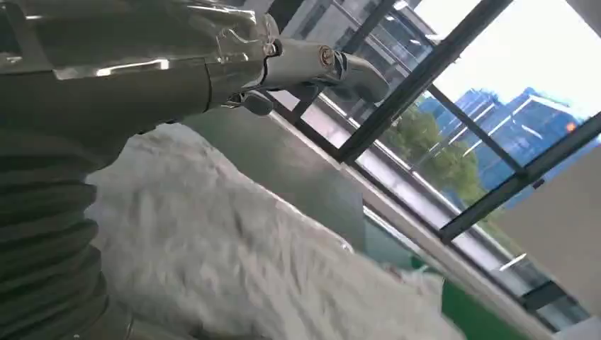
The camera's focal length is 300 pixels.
- Does the spot at pixel <369, 52> sit beyond the 4 metres mark from the camera? Answer yes or no.
- no
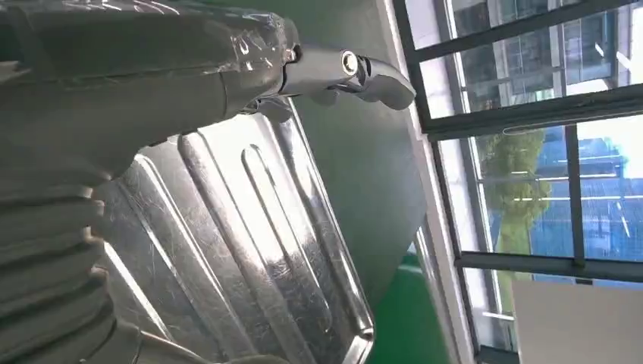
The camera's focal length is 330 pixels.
- Does the spot at pixel <425, 165> sit beyond the 7 metres mark from the camera? Answer yes or no.
- no
